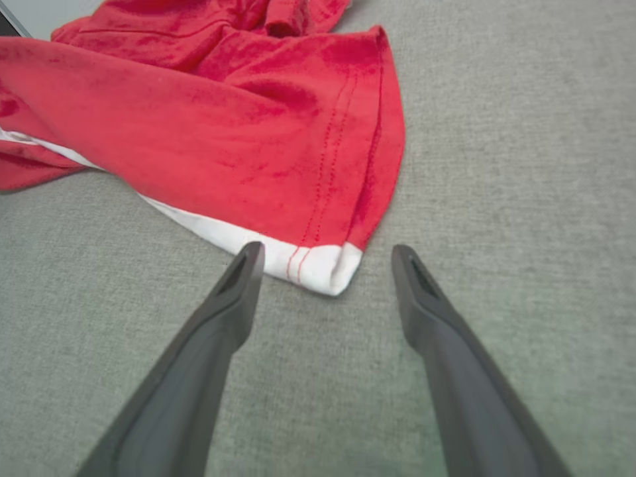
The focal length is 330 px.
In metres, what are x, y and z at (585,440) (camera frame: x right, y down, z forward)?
(0.066, 0.050, 0.074)

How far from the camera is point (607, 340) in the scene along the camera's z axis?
83mm

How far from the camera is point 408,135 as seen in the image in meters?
0.14

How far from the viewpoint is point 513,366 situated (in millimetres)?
87

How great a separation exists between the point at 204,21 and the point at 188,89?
0.179 feet

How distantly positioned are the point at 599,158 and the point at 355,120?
0.294 ft

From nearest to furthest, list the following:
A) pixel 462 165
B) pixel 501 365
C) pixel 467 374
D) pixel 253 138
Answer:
pixel 467 374
pixel 501 365
pixel 462 165
pixel 253 138

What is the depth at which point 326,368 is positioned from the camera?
102 mm

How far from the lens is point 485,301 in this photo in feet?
0.32

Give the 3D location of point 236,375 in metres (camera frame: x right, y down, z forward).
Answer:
(-0.027, 0.046, 0.109)

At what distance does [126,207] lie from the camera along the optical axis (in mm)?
167

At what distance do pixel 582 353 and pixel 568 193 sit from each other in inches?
2.07

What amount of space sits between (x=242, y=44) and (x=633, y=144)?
7.34 inches

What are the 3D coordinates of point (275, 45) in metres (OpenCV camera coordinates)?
(-0.023, -0.105, 0.175)

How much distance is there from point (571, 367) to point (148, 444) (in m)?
0.10

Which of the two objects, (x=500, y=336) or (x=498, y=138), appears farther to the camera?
(x=498, y=138)

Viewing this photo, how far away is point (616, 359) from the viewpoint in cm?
8.0

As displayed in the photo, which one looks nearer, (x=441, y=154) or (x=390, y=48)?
(x=441, y=154)

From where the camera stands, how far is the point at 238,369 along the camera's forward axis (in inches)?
4.32

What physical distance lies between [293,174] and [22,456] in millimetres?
150

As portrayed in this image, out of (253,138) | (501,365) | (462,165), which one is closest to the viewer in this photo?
(501,365)

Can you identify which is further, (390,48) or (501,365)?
(390,48)

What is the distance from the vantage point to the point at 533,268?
3.80 inches
